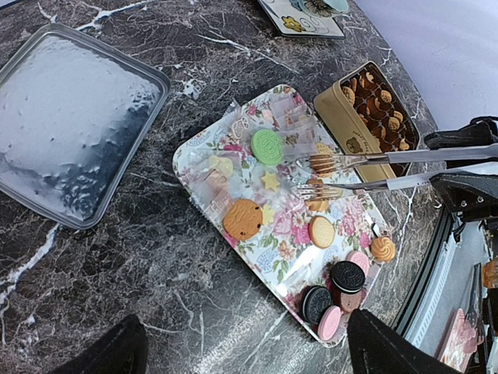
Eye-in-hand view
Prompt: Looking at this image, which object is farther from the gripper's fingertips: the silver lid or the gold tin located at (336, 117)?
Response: the gold tin

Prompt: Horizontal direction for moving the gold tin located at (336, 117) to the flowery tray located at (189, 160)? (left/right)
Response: left

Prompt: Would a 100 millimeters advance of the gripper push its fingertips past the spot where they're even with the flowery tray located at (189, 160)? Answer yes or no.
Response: no

